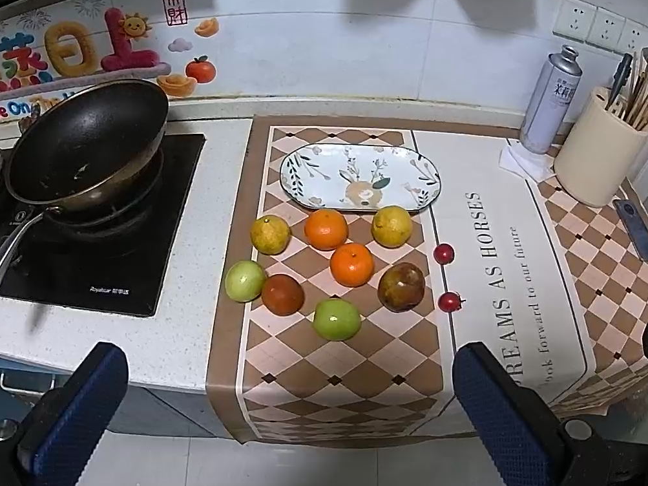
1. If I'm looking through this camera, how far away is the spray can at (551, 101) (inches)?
The spray can at (551, 101) has a depth from the camera of 24.6 in.
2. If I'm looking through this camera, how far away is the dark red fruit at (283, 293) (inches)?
The dark red fruit at (283, 293) has a depth from the camera of 20.0 in.
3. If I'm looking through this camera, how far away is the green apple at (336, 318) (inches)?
The green apple at (336, 318) has a depth from the camera of 18.9 in.
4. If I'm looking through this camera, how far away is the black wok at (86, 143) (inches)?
The black wok at (86, 143) has a depth from the camera of 26.5 in.
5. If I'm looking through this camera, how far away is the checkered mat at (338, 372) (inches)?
The checkered mat at (338, 372) has a depth from the camera of 18.8 in.
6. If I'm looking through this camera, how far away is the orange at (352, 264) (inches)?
The orange at (352, 264) has a depth from the camera of 20.8 in.
